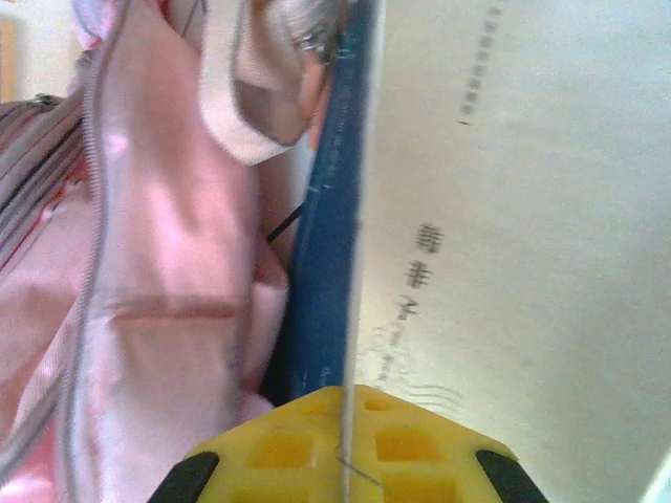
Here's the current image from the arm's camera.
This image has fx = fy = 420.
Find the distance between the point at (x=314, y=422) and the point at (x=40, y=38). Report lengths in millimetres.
As the crow flies, the point at (x=314, y=422) to the point at (x=40, y=38) is 475 millimeters.
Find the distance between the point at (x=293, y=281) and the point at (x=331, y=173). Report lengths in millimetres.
As the crow flies, the point at (x=293, y=281) to the point at (x=331, y=173) is 45 millimeters.
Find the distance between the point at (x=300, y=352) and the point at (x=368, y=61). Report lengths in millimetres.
As the crow flies, the point at (x=300, y=352) to the point at (x=368, y=61) is 106 millimeters.
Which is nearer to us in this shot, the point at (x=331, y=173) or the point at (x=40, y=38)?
Of the point at (x=331, y=173) and the point at (x=40, y=38), the one in front from the camera's view is the point at (x=331, y=173).
